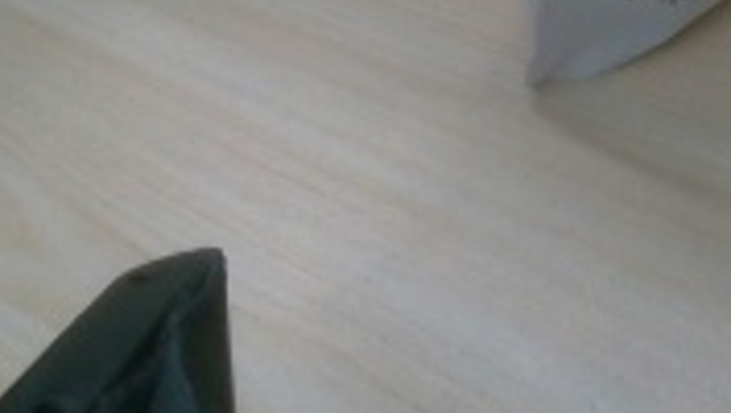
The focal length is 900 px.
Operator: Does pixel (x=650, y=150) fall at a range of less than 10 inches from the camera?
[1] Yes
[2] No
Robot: 1
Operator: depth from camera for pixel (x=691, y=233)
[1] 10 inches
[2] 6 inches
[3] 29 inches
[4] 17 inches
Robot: 2
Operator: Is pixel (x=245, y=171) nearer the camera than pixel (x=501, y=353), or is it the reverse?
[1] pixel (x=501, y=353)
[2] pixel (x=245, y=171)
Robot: 1
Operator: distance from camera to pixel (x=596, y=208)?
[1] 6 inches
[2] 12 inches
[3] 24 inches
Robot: 1
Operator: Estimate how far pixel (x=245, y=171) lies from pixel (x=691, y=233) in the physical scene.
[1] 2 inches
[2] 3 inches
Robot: 2
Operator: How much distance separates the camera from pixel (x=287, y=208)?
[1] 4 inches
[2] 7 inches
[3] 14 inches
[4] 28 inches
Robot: 2
